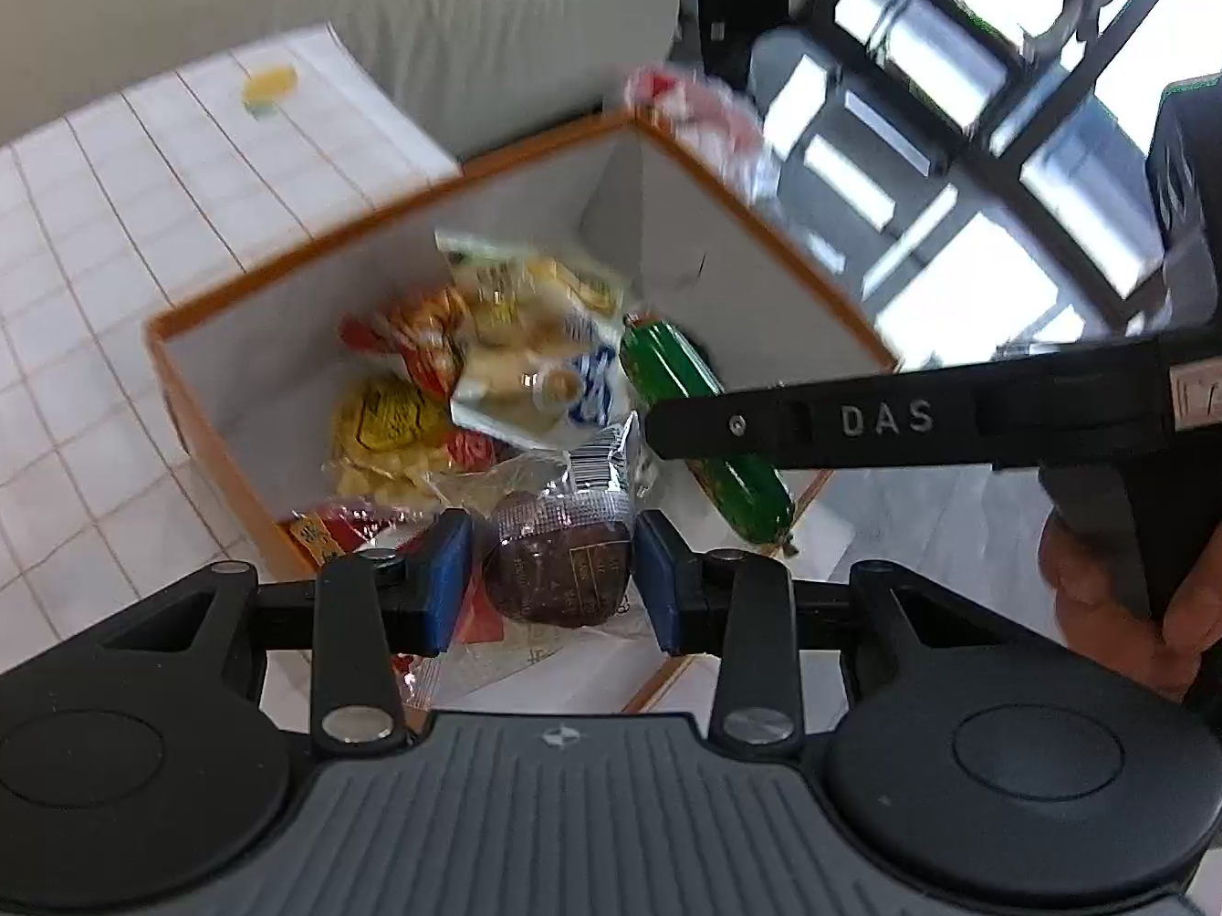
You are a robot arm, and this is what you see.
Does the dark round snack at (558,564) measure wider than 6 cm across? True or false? False.
